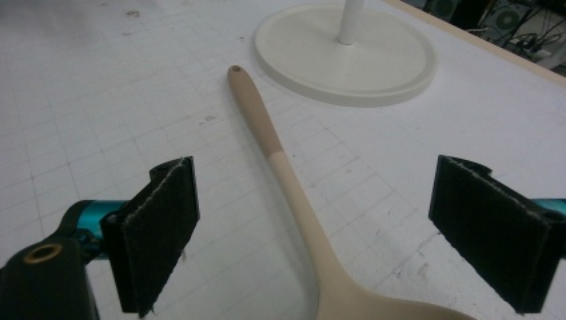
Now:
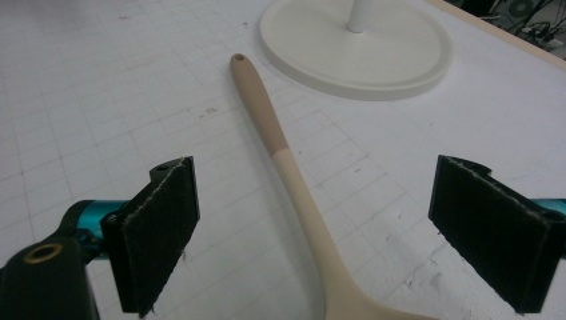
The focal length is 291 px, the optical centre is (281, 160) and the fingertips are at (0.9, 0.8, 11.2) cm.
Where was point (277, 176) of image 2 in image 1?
[273, 177]
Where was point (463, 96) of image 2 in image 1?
[448, 102]
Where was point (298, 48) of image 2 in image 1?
[291, 60]
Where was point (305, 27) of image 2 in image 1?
[297, 40]
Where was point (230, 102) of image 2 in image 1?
[228, 110]
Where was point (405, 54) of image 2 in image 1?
[392, 63]
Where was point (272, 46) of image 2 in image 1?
[267, 58]
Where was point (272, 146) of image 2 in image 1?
[268, 149]
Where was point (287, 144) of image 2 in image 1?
[282, 148]
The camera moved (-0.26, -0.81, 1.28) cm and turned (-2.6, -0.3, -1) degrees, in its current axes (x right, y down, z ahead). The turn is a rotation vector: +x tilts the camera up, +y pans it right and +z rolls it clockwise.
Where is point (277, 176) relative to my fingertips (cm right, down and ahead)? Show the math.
Match in image 1: (273, 177)
Lens distortion: small
Without the rotation = (273, 177) rotated by (2.6, 0.3, 1) degrees = (274, 164)
Parallax in y = 164 - 176 = -12 px
Pixels from centre = 164 - 160 = 4 px
Depth = (focal length * move down - pixels from centre * move ahead) / parallax = (291 * (-0.81) - 4 * 1.28) / (-12) = (-235.71 - 5.12) / (-12) = -240.83 / (-12) = 20.1 cm
Right of the camera = (x - centre x) * depth / focal length = (277 - 281) * 20.1 / 291 = -0.3 cm
Down from the camera = (y - centre y) * depth / focal length = (176 - 160) * 20.1 / 291 = 1.1 cm
From the fingertips = (right, down, depth) - fingertips = (-0.3, 1.1, 20.1) - (0.9, 0.8, 11.2) = (-1.2, 0.3, 8.9) cm
Between the fingers? no
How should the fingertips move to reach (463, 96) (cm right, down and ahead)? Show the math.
Match in image 1: (448, 102)
Lens distortion: small, but the point shifts too little to triangulate reliably
Depth by eye: about 27.1 cm
Right of the camera: about 17.1 cm
Down from the camera: about -6.0 cm
From the fingertips = (right, down, depth) - fingertips = (17.1, -6.0, 27.1) - (0.9, 0.8, 11.2) = (16.2, -6.8, 15.9) cm
Between the fingers? no
